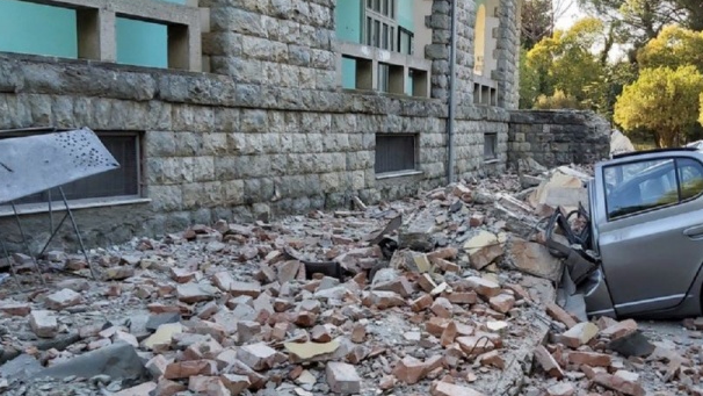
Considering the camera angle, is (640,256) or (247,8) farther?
(247,8)

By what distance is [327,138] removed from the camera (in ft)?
37.2

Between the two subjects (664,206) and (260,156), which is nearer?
(664,206)

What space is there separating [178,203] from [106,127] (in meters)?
1.27

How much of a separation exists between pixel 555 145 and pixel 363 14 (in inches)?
310

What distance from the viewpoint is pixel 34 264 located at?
6.80 meters

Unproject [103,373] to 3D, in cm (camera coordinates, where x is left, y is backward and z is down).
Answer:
(133, -442, 95)

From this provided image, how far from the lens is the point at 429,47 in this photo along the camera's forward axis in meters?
15.9

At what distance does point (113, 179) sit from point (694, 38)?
3685 cm

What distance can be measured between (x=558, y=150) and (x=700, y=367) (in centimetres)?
1618

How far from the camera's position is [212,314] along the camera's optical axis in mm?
5580

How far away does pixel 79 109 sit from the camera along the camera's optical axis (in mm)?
7492

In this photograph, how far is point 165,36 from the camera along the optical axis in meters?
10.6

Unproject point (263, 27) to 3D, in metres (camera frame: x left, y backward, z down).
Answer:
(1.04, -9.86, -2.04)

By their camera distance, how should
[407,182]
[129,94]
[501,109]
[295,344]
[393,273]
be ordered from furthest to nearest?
1. [501,109]
2. [407,182]
3. [129,94]
4. [393,273]
5. [295,344]

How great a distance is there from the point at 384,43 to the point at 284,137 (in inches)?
289

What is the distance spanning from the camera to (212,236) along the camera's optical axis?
8683mm

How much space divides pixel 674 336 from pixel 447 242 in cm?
214

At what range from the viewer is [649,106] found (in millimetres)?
35657

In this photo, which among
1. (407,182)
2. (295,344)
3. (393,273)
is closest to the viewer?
(295,344)

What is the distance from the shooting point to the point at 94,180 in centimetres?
790

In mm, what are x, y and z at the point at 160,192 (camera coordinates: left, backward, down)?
(1964, -8489, -56)

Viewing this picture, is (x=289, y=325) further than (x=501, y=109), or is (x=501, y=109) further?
(x=501, y=109)
